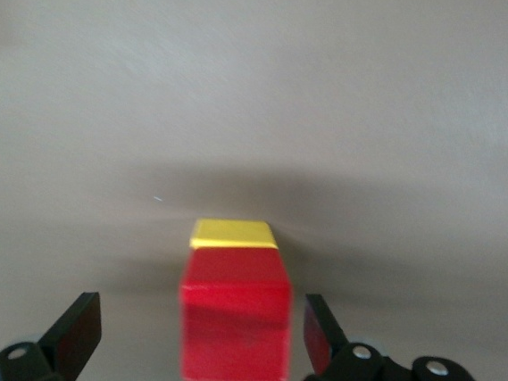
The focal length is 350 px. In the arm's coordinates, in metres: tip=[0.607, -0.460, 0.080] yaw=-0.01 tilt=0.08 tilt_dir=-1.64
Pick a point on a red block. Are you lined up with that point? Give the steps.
Red block: pixel (235, 289)
Going straight down, the gripper lands at: (203, 301)
Gap right in the image ~ 0.015 m
Gap up in the image ~ 0.009 m
Image right, in the arm's axes = (cos(yaw), sin(yaw)) = (cos(-0.01), sin(-0.01)) = (1.000, -0.010)
Image up, in the arm's axes = (-sin(yaw), cos(yaw)) = (0.010, 1.000)
Move = gap right * image right + gap up * image up = 0.015 * (1.000, -0.010) + 0.009 * (0.010, 1.000) = (0.015, 0.009) m
New position = tip + move = (0.607, -0.460) + (0.015, 0.009) = (0.622, -0.451) m
Length of the move = sqrt(0.015**2 + 0.009**2) = 0.017 m
Lined up (within 0.02 m)? 0.017 < 0.02, so yes
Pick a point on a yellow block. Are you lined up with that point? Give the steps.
Yellow block: pixel (213, 233)
Going straight down, the gripper lands at: (203, 301)
Gap right in the image ~ 0.003 m
Gap up in the image ~ 0.013 m
Image right, in the arm's axes = (cos(yaw), sin(yaw)) = (cos(-0.01), sin(-0.01)) = (1.000, -0.010)
Image up, in the arm's axes = (-sin(yaw), cos(yaw)) = (0.010, 1.000)
Move = gap right * image right + gap up * image up = 0.003 * (1.000, -0.010) + 0.013 * (0.010, 1.000) = (0.003, 0.013) m
New position = tip + move = (0.607, -0.460) + (0.003, 0.013) = (0.610, -0.447) m
Length of the move = sqrt(0.003**2 + 0.013**2) = 0.013 m
Lined up (within 0.02 m)? 0.013 < 0.02, so yes
